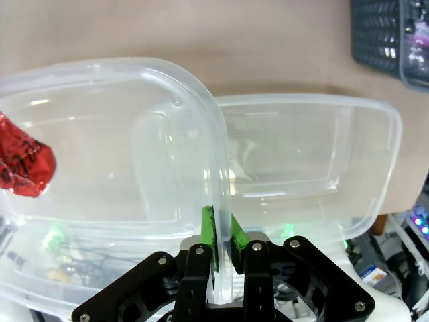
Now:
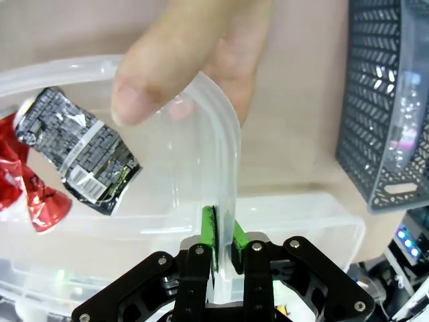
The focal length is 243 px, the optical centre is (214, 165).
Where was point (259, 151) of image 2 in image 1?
[266, 39]
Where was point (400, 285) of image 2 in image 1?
[420, 271]
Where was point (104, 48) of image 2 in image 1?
out of view
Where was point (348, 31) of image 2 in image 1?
out of view
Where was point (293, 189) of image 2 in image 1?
[309, 90]
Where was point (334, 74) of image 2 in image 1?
out of view
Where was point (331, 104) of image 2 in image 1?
out of view
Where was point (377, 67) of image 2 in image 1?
out of view
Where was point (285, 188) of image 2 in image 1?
[299, 89]
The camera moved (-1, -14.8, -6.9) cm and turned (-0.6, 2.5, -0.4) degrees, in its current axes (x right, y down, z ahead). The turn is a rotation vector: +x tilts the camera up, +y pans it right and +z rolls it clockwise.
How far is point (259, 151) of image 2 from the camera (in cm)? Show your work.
Same point in image 1: (266, 39)
Lens distortion: too large to triangulate
Depth ≈ 35.5 cm
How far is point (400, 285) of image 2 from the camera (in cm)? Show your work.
Same point in image 1: (420, 271)
Lens distortion: too large to triangulate
Depth ≈ 114.6 cm
